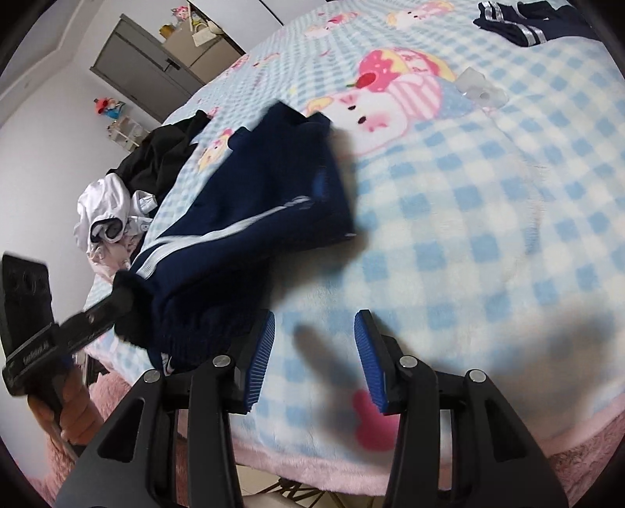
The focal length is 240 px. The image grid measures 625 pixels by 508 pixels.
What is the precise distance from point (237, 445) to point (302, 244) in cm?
18.0

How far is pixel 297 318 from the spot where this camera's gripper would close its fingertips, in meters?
0.013

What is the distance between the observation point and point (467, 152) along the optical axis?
0.110 m

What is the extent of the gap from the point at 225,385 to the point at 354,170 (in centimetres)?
15.5

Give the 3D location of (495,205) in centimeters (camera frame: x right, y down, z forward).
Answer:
(9.3, -2.5, 9.3)

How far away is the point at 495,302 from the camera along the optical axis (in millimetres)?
84

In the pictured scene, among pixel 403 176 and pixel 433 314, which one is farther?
pixel 403 176

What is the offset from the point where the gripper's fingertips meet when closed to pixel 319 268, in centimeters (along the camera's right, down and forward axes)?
(0.4, -2.8, 1.3)

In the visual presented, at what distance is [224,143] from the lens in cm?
36.9

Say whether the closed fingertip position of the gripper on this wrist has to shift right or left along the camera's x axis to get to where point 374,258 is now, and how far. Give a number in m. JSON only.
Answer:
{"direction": "right", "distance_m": 0.032}

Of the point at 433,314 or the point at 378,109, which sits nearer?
the point at 433,314

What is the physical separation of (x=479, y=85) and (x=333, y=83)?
200 mm

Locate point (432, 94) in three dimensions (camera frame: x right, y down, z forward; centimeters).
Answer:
(10.4, -13.7, 15.2)

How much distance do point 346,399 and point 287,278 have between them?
8.1 cm

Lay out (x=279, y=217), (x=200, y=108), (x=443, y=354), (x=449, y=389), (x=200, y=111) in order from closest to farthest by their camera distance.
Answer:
(x=449, y=389) → (x=443, y=354) → (x=279, y=217) → (x=200, y=111) → (x=200, y=108)

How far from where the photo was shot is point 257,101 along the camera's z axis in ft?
1.345

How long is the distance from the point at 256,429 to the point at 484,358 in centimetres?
14.9

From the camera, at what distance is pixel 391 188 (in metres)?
0.131

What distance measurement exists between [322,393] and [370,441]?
0.038 metres

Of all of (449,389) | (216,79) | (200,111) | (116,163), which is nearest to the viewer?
(449,389)

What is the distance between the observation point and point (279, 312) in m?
0.146

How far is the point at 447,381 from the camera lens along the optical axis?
2.58 inches

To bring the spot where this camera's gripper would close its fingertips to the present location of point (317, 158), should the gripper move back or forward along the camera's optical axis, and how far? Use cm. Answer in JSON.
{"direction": "forward", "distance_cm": 3.8}

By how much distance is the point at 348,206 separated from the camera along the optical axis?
139 mm

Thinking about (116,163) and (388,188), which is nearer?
(388,188)

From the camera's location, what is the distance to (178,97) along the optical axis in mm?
2068

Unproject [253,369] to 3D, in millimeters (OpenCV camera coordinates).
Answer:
(-20, 40, 75)
